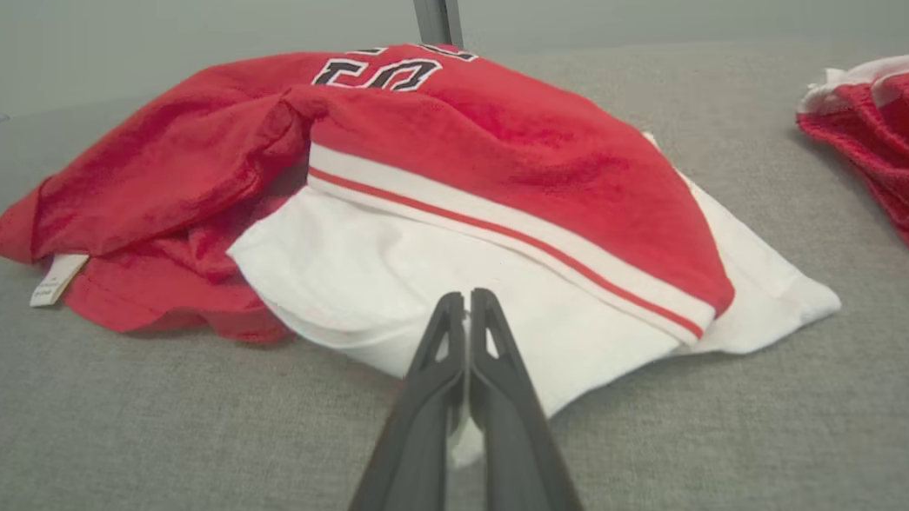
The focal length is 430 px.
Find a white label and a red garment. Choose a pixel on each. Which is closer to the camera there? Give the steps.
White label: at (65, 261), depth ≈ 22.6 cm
Red garment: at (448, 141), depth ≈ 16.3 cm
Depths: 16.3 < 22.6
Answer: red garment
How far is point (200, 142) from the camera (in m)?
0.218
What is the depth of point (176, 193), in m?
0.205
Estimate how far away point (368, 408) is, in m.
0.156
